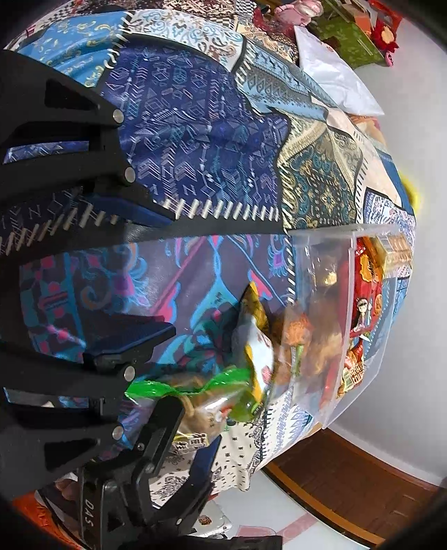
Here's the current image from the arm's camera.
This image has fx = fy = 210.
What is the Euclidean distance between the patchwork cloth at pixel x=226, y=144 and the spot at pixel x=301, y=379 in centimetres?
Approximately 27.6 cm

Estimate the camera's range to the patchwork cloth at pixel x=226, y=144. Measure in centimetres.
Approximately 14.3 cm

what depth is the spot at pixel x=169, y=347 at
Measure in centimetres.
Approximately 13.9 cm

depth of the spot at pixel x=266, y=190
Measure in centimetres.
Approximately 17.9 cm

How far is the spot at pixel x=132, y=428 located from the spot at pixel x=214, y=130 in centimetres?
Approximately 23.7 cm

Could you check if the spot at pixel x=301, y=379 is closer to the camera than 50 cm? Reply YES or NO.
YES

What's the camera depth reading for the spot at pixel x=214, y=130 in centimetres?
Approximately 12.7 cm

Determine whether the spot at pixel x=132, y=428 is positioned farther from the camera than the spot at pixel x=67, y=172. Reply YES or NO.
YES

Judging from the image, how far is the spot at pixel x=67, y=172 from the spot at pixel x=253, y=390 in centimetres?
Approximately 15.0 cm

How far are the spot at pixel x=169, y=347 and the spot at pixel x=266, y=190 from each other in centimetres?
Approximately 15.5 cm

